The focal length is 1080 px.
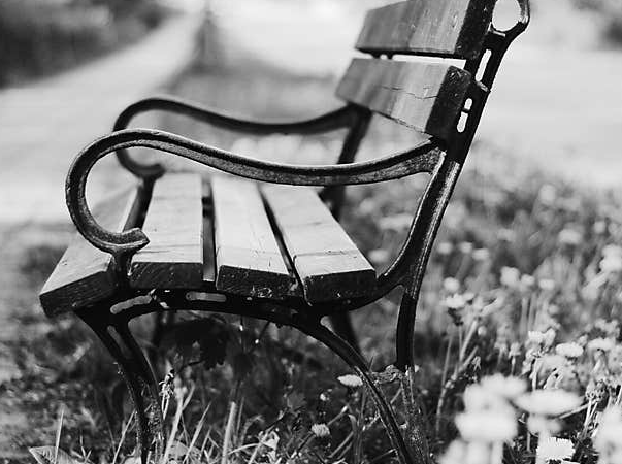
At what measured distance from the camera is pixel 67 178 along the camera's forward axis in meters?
1.84

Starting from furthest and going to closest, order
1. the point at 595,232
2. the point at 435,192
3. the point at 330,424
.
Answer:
the point at 595,232
the point at 330,424
the point at 435,192

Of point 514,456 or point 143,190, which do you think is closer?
point 514,456

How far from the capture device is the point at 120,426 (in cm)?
249

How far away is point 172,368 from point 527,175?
3784mm

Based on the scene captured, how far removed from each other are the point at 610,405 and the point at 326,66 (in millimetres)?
16637

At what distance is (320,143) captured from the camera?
6932 millimetres

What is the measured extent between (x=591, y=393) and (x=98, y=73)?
12.8 metres

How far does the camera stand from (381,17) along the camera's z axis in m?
3.02

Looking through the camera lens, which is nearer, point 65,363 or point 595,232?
point 65,363

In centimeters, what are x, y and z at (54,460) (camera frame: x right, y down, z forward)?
(-46, 41, 193)

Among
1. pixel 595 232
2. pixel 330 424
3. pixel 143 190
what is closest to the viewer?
pixel 330 424

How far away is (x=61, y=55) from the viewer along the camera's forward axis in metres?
15.2

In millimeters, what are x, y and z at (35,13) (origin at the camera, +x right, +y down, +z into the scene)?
(-3623, -2868, 14291)

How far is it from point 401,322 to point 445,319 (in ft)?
3.96

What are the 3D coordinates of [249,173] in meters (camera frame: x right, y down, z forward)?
(-0.11, -0.10, 1.89)

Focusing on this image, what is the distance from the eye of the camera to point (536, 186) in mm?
5268

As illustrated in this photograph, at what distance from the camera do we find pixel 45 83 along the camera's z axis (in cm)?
1234

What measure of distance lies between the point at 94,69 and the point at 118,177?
388 inches

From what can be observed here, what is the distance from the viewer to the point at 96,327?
1.88 meters

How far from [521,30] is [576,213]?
2.66 meters

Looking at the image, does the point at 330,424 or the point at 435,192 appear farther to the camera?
the point at 330,424

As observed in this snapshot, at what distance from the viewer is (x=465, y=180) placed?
5367 mm
